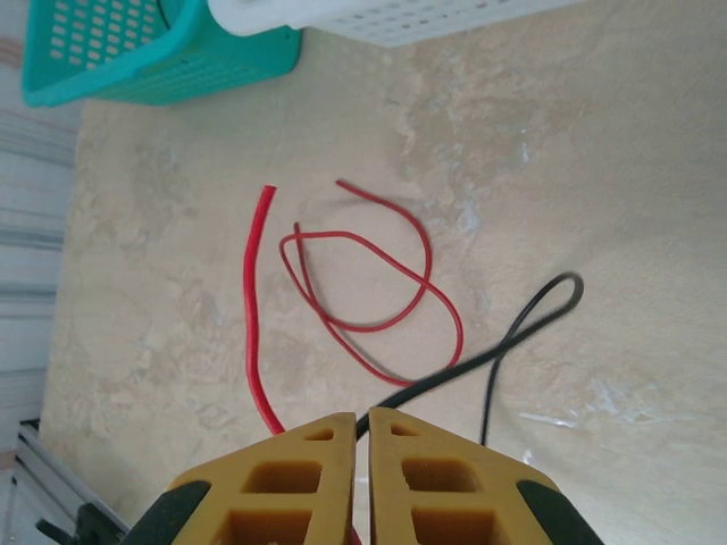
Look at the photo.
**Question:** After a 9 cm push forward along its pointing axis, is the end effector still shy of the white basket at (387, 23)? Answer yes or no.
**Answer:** Yes.

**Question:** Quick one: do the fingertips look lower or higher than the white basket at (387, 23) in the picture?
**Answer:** Lower.

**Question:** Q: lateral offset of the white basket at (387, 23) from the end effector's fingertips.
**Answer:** Right by 1.1 cm.

